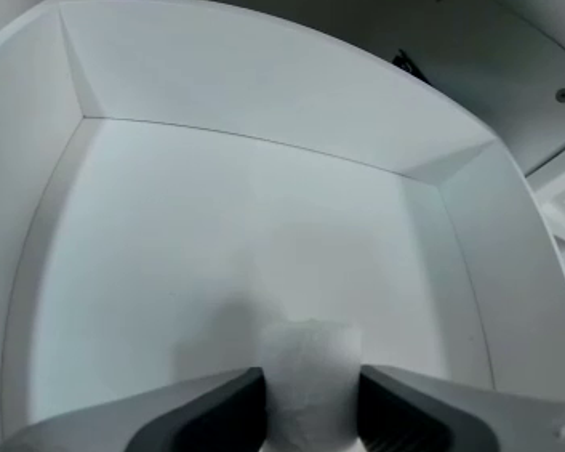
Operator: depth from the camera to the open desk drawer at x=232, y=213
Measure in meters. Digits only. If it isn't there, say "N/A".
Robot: 0.134
